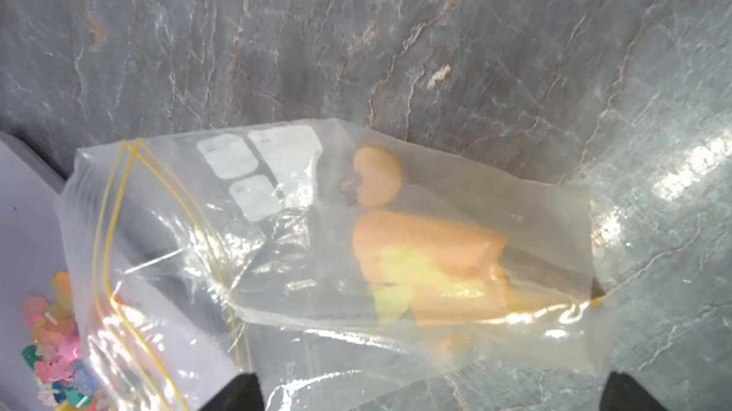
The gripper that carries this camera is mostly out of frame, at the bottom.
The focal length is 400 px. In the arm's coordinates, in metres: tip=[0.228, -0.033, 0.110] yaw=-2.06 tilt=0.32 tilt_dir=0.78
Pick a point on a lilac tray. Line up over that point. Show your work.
Lilac tray: at (10, 225)
Spot straight below the gripper: (495, 212)
Offset right in the picture ≈ -0.379 m
Offset up in the picture ≈ -0.068 m
Picture right, in the arm's axes = (cos(yaw), sin(yaw)) = (cos(-2.06), sin(-2.06)) = (-0.470, -0.883)
Picture up, in the arm's axes = (-sin(yaw), cos(yaw)) = (0.883, -0.470)
Move = offset right · picture right + offset up · picture up = -0.379 · (-0.470, -0.883) + (-0.068) · (0.883, -0.470) = (0.118, 0.367) m
New position = tip + move = (0.228, -0.033) + (0.118, 0.367) = (0.346, 0.334) m
Length of the move = √(0.118² + 0.367²) = 0.386 m
Lined up before moving (within 0.02 m)? 0.386 ≥ 0.02, so no
